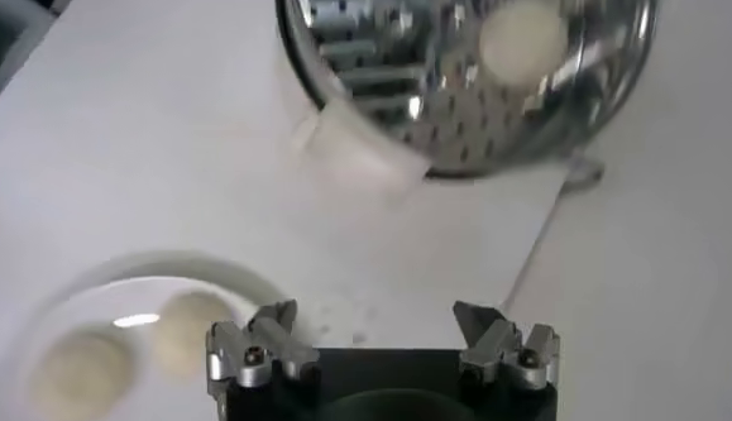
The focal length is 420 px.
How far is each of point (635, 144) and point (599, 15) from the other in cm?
28.6

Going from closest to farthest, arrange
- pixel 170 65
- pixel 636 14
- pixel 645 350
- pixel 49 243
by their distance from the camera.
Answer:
pixel 636 14, pixel 49 243, pixel 170 65, pixel 645 350

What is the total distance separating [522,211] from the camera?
1.801ft

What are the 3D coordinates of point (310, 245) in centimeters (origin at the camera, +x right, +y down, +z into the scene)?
(-6.3, 4.0, 47.5)

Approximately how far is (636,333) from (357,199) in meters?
0.424

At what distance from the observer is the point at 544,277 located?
1.801 feet

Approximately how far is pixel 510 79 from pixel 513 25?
0.043 metres

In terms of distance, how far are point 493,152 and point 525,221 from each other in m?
0.216

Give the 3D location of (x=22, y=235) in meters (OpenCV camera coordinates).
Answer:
(-0.334, 0.025, 0.397)

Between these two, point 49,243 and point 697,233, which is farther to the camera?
point 697,233

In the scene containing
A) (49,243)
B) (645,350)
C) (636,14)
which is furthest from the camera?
(645,350)

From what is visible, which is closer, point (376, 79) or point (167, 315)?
point (376, 79)

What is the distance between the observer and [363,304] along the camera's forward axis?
1.603 feet

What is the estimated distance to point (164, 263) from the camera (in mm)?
432

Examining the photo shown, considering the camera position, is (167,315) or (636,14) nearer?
(636,14)

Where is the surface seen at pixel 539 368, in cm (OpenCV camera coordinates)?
(6.1, 5.6, 14.7)

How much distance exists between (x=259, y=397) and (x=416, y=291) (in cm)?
38.3

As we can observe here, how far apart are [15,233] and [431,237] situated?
436 mm

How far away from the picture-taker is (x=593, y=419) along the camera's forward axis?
1.825ft

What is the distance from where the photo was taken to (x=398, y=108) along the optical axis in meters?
0.355

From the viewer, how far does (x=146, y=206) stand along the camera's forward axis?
42.9cm

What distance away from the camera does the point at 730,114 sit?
24.25 inches

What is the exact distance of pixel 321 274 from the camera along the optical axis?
0.477m
